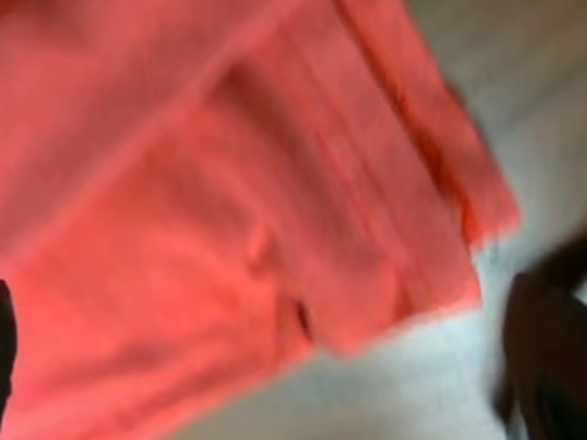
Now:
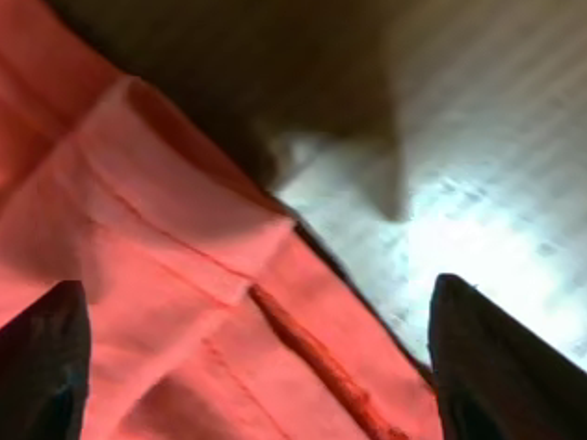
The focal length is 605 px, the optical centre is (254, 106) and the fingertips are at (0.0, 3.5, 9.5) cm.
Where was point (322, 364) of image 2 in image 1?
[375, 55]
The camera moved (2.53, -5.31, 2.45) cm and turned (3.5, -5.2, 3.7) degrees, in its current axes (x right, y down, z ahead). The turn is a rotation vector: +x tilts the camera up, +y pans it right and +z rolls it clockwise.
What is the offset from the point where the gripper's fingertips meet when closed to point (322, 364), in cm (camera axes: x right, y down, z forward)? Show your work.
Same point in image 1: (375, 55)
Lens distortion: small
With the camera's turn undone = (375, 55) rotated by (-3.5, 5.2, -3.7) degrees = (430, 82)
Disparity in y = 82 - 364 = -282 px
Pixels from centre = 82 - 106 = -24 px
Depth = (focal length * move down - pixels from centre * move ahead) / disparity = (605 * (-5.31) - (-24) * 2.45) / (-282) = (-3212.55 - (-58.8)) / (-282) = -3153.75 / (-282) = 11.2 cm
Right of the camera = (x - centre x) * depth / focal length = (322 - 254) * 11.2 / 605 = 1.3 cm
Down from the camera = (y - centre y) * depth / focal length = (364 - 106) * 11.2 / 605 = 4.8 cm
From the fingertips = (right, down, depth) - fingertips = (1.3, 4.8, 11.2) - (0.0, 3.5, 9.5) = (1.3, 1.3, 1.7) cm
Between the fingers? no
